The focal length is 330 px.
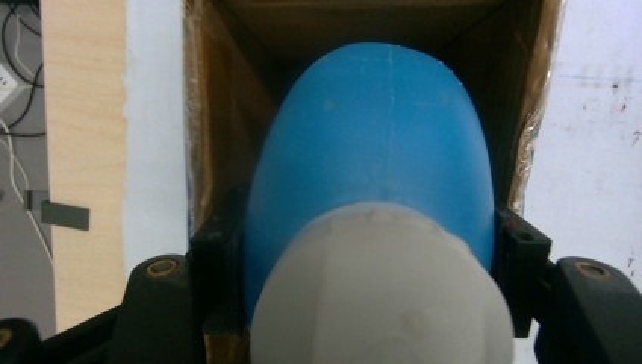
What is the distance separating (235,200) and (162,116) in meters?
0.210

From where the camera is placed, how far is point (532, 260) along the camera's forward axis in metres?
0.072

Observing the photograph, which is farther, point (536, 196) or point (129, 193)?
point (129, 193)

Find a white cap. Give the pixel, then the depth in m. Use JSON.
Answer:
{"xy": [383, 291], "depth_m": 0.050}

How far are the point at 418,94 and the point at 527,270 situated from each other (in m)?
0.046

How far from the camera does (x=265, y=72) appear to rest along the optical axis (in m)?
0.156

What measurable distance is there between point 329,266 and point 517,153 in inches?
2.71

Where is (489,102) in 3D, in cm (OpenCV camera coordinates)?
(5.8, -2.8, 11.4)

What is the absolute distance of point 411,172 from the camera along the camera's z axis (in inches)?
2.63

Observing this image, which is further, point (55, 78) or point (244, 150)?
point (55, 78)

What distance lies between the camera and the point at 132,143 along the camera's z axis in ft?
0.884

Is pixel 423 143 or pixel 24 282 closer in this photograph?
pixel 423 143

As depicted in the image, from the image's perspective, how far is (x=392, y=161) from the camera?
0.067 metres

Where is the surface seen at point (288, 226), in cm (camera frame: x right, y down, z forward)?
(-0.7, 0.9, 6.8)

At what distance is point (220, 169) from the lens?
89 mm

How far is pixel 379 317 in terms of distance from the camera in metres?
0.048

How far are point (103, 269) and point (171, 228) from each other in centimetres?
9.2

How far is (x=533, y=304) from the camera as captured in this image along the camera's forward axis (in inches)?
2.93

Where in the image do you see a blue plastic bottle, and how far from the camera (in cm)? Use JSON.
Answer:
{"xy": [371, 143], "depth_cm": 6.7}
